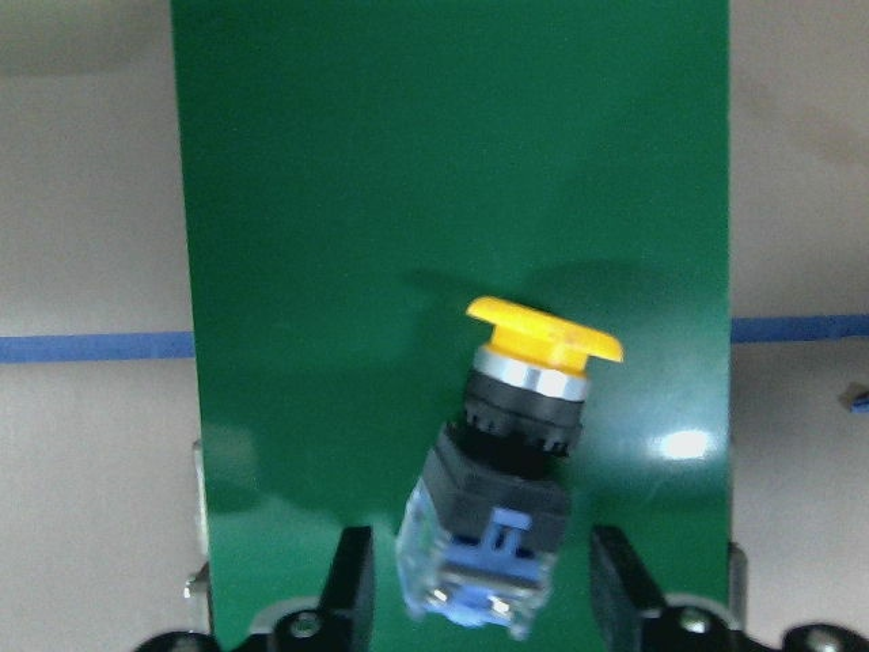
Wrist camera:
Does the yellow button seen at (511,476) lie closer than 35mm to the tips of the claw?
yep

